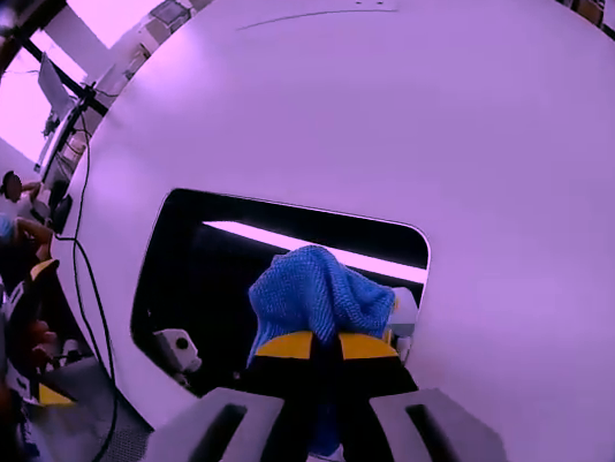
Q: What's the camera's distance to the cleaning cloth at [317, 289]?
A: about 10.9 centimetres
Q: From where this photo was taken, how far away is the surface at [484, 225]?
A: about 12.3 centimetres
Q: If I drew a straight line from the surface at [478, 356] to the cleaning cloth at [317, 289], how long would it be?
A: about 10.7 centimetres
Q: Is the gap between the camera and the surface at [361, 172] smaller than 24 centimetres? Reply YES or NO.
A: YES
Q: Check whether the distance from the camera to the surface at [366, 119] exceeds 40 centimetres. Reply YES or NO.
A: NO
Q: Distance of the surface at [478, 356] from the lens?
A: about 10.2 centimetres
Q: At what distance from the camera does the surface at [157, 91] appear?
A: about 33.6 centimetres
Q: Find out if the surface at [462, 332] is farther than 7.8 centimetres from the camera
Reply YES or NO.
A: YES
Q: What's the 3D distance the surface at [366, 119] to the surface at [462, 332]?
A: about 16.5 centimetres
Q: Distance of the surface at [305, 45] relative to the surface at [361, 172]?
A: about 20.8 centimetres
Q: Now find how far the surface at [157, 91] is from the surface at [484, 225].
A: about 52.0 centimetres
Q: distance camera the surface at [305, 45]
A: about 23.6 centimetres
